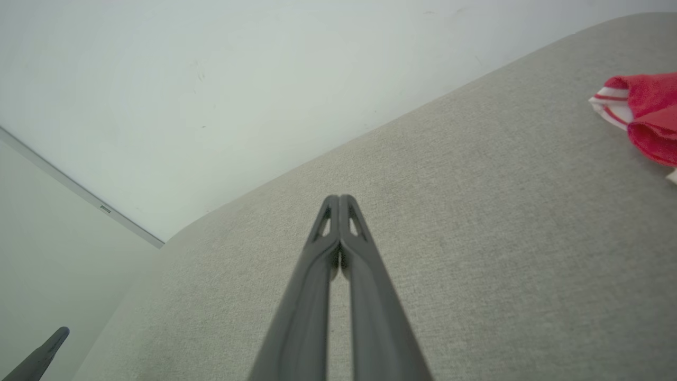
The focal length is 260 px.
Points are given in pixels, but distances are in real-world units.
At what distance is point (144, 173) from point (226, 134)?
36.5 centimetres

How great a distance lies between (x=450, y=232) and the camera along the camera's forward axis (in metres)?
0.220

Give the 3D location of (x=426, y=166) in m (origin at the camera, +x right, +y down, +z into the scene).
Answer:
(0.103, -0.023, 0.296)

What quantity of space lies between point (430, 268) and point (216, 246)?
38.1 cm

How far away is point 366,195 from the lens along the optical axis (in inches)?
12.55

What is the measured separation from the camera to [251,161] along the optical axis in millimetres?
749

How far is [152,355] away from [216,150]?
53.5 centimetres

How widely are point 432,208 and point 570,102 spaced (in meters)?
0.178

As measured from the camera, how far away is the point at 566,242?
16.9cm

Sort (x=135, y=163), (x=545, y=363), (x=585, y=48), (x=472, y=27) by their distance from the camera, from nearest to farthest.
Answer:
1. (x=545, y=363)
2. (x=585, y=48)
3. (x=472, y=27)
4. (x=135, y=163)

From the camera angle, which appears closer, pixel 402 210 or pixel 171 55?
pixel 402 210

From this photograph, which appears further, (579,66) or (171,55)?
(171,55)

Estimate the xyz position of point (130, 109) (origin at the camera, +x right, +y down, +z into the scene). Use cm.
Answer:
(-56.4, -21.2, 68.9)

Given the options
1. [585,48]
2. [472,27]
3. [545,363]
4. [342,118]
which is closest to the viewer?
[545,363]

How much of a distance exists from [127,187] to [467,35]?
1099mm

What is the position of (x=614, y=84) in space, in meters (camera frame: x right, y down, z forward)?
(0.224, -0.083, 0.196)

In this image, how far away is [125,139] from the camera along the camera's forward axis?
2.483 ft

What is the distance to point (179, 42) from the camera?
1.869 ft

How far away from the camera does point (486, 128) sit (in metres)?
0.290

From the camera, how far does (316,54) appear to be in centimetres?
55.4

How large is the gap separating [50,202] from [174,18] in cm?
82.9

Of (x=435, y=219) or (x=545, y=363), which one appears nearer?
(x=545, y=363)

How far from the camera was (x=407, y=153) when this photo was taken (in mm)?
338
